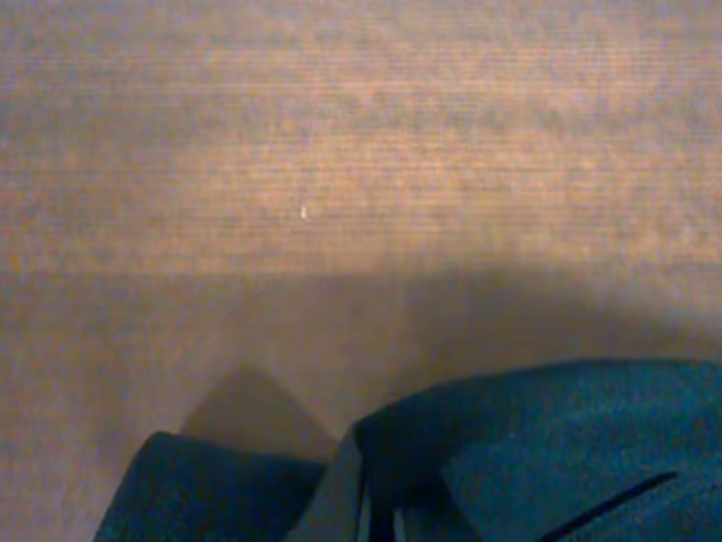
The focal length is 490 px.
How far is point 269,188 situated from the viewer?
12.4 cm

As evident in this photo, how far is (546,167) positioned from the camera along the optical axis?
0.119 meters

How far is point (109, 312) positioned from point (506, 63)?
119 millimetres

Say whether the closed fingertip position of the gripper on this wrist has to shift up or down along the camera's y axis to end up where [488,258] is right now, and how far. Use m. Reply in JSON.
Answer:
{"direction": "up", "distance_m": 0.037}

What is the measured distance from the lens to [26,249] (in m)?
0.125

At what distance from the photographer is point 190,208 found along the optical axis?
124 mm

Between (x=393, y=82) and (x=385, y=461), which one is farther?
(x=393, y=82)

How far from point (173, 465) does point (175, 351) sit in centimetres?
2.5

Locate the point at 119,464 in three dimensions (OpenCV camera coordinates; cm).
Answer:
(-5.2, 4.2, 10.8)

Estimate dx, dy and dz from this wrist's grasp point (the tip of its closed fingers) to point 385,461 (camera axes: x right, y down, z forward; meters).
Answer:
(0.001, 0.003, 0.000)

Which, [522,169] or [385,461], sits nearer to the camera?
[385,461]

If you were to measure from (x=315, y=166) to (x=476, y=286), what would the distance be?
0.165ft

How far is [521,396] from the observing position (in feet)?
0.322

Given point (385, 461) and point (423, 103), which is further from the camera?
point (423, 103)

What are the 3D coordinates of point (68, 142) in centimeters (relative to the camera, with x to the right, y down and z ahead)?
(-7.8, -3.4, 13.4)

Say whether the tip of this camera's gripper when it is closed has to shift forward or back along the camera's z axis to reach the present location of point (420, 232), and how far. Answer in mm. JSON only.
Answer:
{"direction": "forward", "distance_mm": 22}

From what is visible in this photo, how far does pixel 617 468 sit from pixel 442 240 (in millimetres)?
61

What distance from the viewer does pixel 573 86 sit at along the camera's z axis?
0.413 ft

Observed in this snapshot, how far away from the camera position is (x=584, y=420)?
0.315 ft

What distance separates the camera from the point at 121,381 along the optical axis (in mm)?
113

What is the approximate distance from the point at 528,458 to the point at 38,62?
0.166 meters

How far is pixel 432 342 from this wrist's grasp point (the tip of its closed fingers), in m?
0.026

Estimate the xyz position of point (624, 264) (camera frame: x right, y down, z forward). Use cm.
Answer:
(6.2, -0.2, 11.1)

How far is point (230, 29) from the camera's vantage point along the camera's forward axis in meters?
0.142

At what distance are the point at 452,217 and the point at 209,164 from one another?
0.208 feet
